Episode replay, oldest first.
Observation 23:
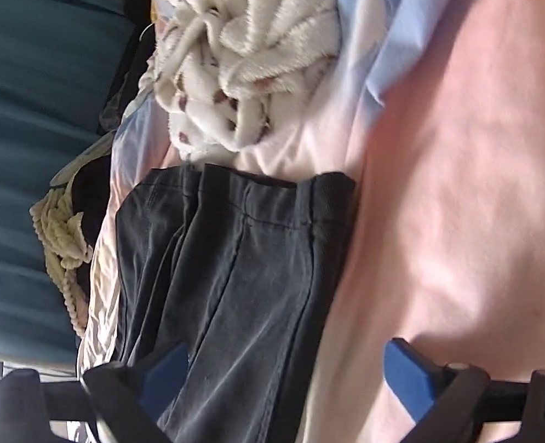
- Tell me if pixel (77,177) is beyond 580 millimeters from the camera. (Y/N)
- Y.
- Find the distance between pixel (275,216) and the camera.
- 271 millimeters.
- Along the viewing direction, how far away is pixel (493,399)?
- 75 millimeters.
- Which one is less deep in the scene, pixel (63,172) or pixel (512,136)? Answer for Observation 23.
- Pixel (512,136).
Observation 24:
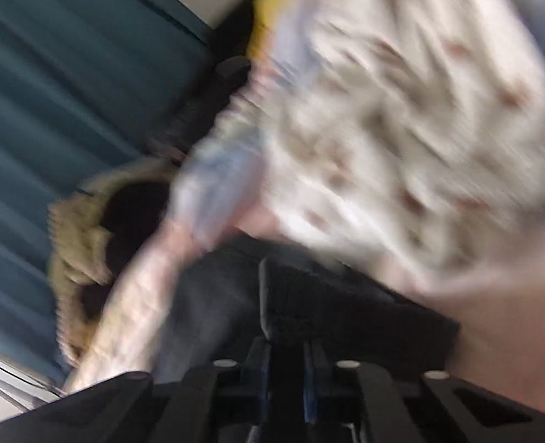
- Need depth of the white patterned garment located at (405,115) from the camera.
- 280 millimeters.
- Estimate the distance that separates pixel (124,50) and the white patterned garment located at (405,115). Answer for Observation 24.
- 1692 millimeters.
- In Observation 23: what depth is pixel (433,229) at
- 167 millimeters.
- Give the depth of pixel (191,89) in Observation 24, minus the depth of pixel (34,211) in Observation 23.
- 353 millimeters.
